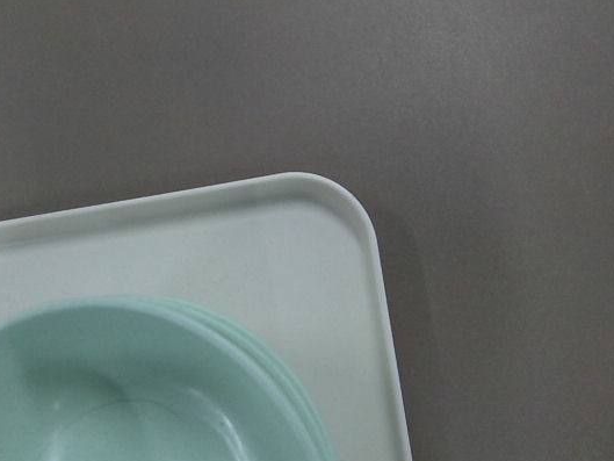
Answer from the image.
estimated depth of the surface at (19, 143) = 25.5 centimetres.
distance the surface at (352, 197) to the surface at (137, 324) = 9.8 centimetres.
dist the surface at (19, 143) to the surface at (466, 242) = 21.3 centimetres.
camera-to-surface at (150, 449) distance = 21.0 centimetres.
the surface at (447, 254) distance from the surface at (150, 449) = 14.5 centimetres.
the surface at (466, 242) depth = 22.8 centimetres.
